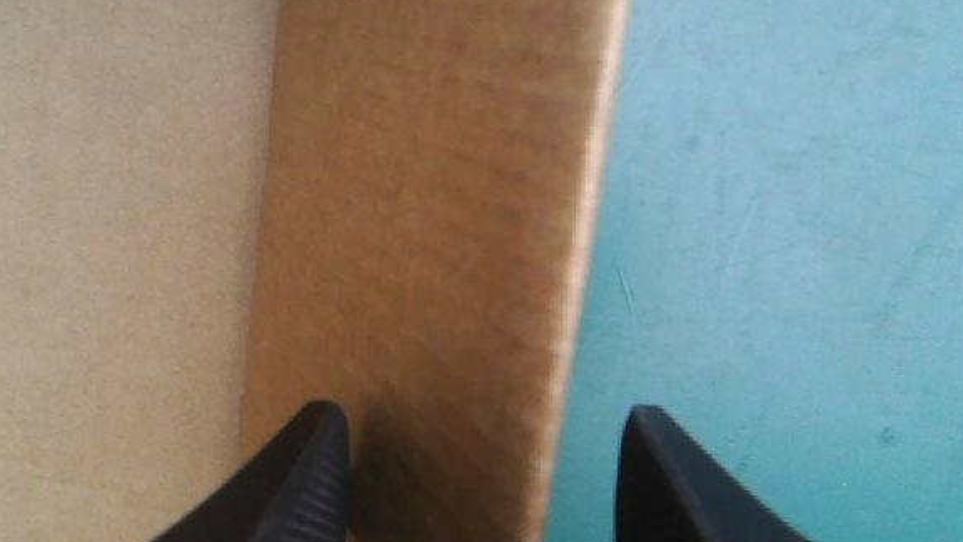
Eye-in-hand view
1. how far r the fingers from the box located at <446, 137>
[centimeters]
Approximately 4.9 centimeters.
